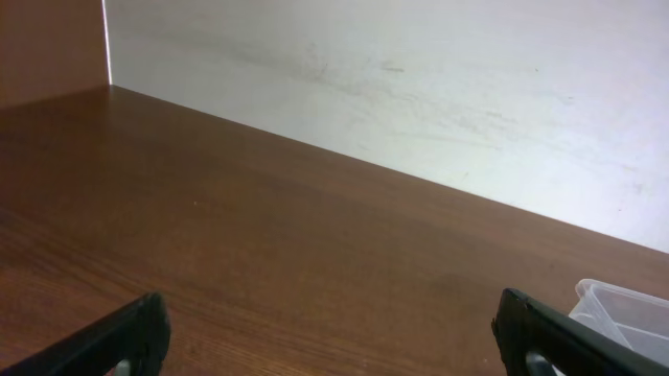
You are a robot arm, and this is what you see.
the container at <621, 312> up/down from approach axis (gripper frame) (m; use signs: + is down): 0.147
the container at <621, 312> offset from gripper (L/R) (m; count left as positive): -0.243
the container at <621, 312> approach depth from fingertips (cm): 13.9
